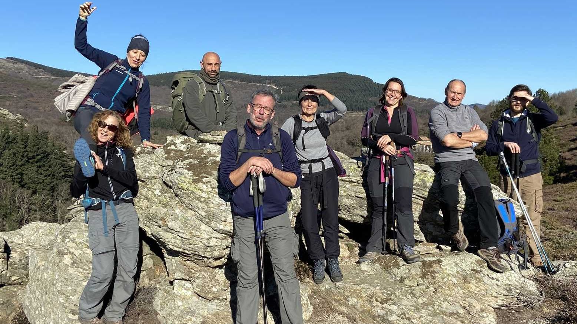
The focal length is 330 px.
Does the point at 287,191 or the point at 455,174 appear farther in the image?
the point at 455,174

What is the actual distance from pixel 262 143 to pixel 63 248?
4.13 m

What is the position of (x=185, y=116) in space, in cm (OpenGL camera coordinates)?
(-195, 86, -616)

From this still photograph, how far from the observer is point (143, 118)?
580 centimetres

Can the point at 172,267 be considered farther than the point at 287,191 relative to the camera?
Yes

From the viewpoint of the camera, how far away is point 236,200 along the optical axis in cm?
428

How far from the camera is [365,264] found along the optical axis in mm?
6482

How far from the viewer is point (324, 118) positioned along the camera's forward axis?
5892 millimetres

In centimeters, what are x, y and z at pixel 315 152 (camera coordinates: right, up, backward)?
(46, 17, -557)

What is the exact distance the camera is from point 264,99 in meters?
4.24

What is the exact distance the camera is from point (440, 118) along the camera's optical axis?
6.14 metres

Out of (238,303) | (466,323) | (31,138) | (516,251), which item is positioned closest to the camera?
(238,303)

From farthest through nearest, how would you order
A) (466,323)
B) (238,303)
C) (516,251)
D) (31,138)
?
(31,138) → (516,251) → (466,323) → (238,303)

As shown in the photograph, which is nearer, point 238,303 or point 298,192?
point 238,303

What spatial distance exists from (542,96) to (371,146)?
48326 millimetres

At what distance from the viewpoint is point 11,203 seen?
126ft

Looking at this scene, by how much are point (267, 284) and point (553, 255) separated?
25.1 ft

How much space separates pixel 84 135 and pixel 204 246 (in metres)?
2.46

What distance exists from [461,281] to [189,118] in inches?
225

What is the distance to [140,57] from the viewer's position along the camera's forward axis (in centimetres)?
543

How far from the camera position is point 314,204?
5582mm

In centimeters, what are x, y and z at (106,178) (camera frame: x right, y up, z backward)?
(-263, -24, -472)

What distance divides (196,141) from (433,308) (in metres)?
5.09
